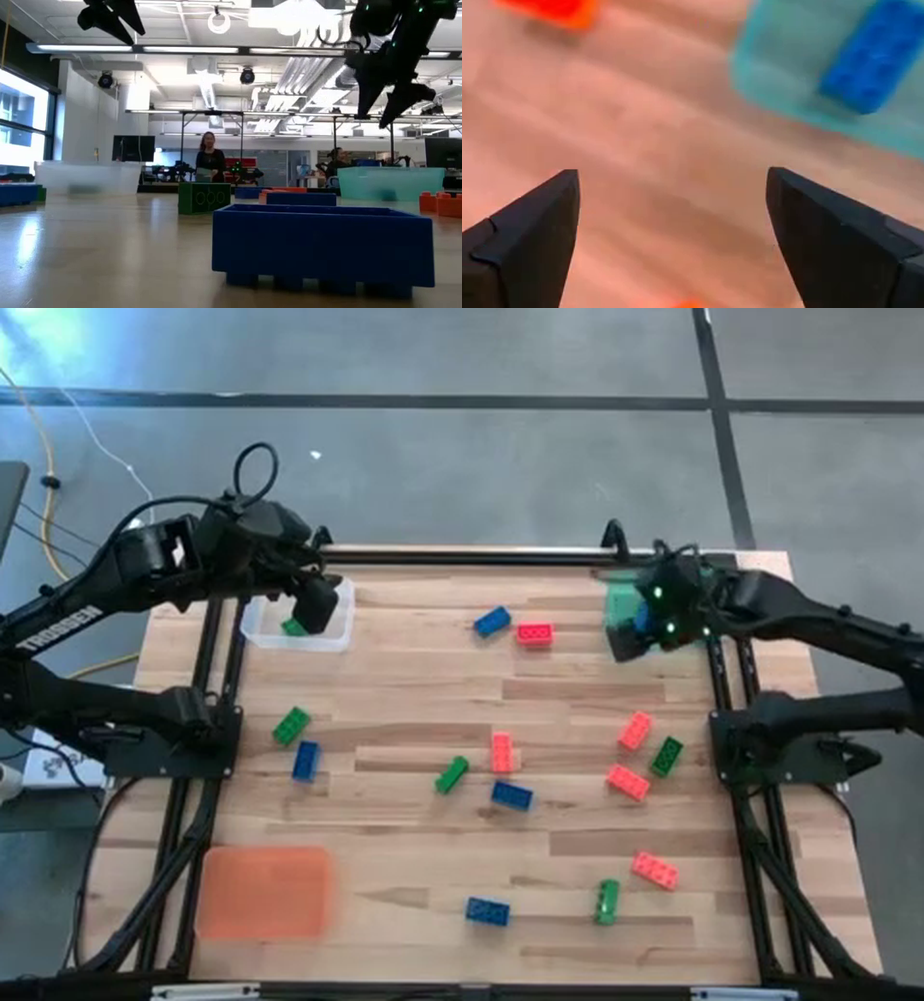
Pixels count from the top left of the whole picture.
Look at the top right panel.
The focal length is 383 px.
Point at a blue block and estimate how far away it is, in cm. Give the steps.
Position in the image: (878, 49)
Edge pixels: (843, 103), (913, 2)
Apparent size = sqrt((913 - 843)^2 + (103 - 2)^2) = 123 px
Physical size ≈ 6.9 cm
Distance from the camera = focal length * physical size / apparent size = 383 * 6.9 / 123 = 21.5 cm
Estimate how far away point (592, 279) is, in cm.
26.4
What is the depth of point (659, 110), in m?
0.264
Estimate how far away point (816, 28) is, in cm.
24.6
